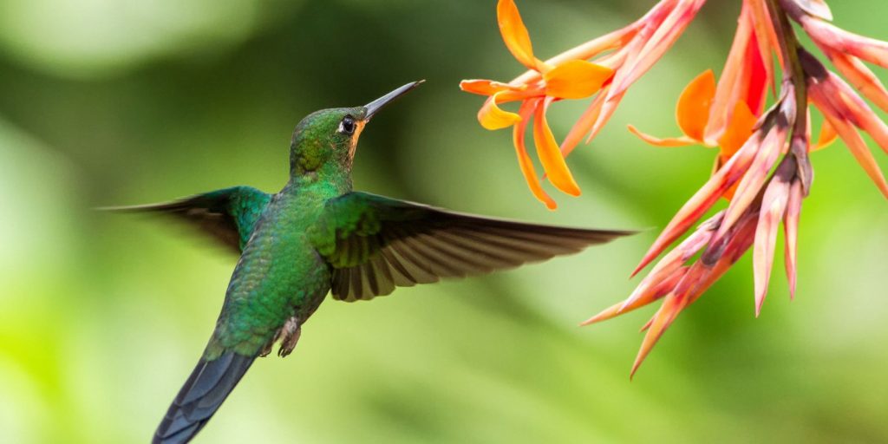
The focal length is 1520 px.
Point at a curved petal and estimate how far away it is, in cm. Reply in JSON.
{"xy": [525, 157], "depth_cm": 39.2}
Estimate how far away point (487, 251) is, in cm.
41.0
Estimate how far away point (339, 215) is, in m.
0.453
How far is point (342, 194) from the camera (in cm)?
45.1
